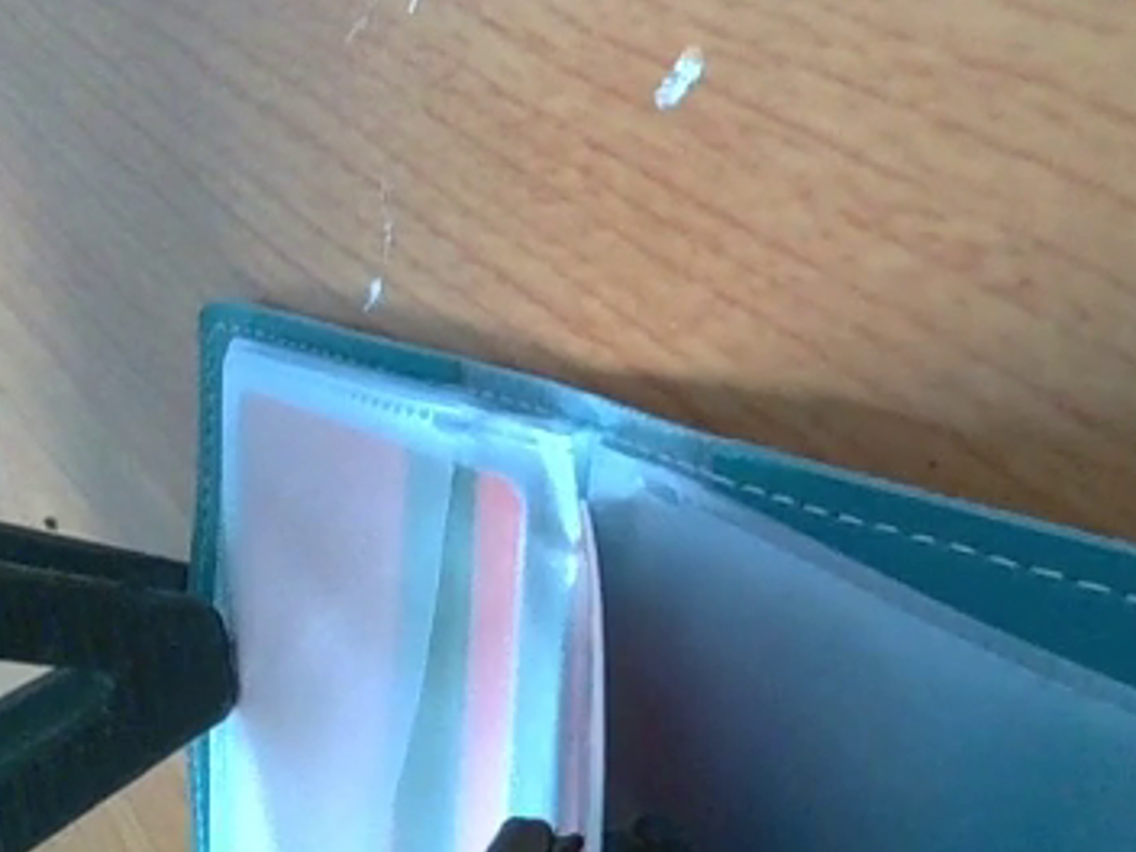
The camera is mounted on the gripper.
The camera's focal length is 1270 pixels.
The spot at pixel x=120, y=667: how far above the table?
25 millimeters
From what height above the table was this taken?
78 millimeters
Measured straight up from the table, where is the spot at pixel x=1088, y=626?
0 millimeters
